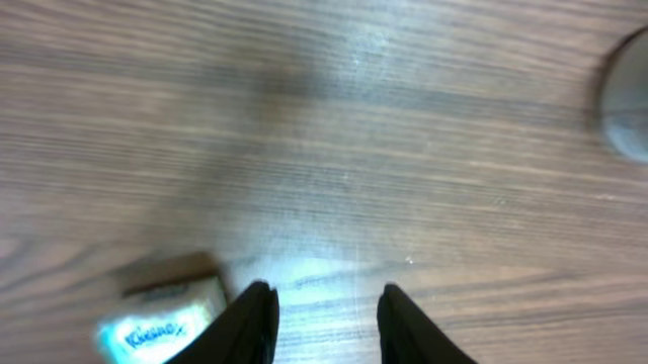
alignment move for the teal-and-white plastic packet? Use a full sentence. Getting the TCP in line with the teal-and-white plastic packet takes 75mm left and 51mm down.
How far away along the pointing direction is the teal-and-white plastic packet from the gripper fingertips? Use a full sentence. The fingertips would draw even with the teal-and-white plastic packet after a forward move of 38mm.
